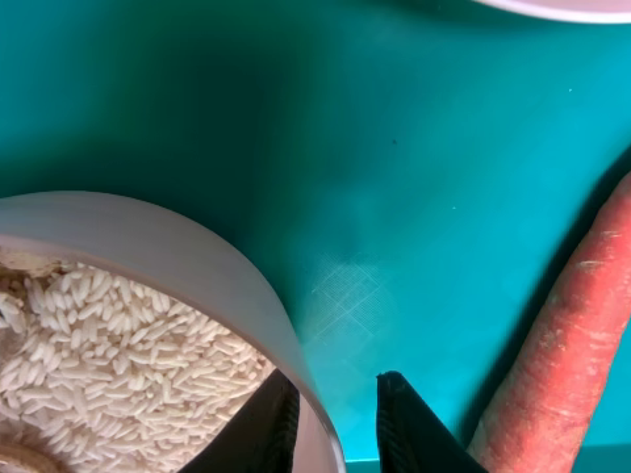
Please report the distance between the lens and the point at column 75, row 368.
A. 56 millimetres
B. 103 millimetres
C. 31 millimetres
B. 103 millimetres
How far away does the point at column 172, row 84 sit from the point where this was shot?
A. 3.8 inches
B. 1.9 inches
A. 3.8 inches
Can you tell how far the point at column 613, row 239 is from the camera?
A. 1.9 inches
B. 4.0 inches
B. 4.0 inches
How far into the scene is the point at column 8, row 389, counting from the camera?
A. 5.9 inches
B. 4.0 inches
B. 4.0 inches
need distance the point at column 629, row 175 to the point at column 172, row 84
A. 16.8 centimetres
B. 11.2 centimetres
B. 11.2 centimetres
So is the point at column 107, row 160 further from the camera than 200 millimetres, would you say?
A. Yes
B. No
B. No
